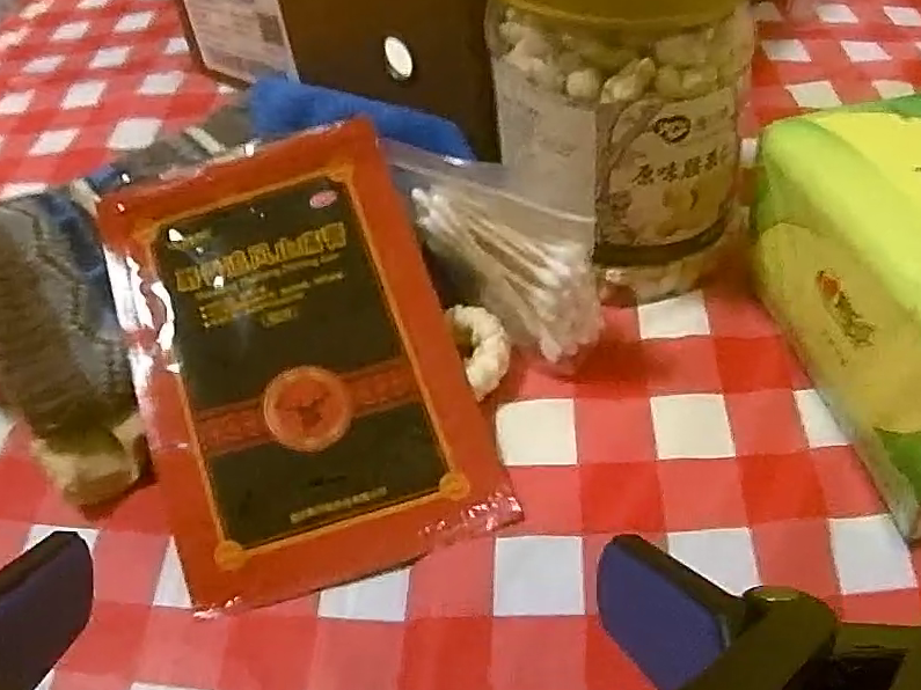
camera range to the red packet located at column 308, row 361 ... 29 centimetres.
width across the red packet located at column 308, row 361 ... 11 centimetres.
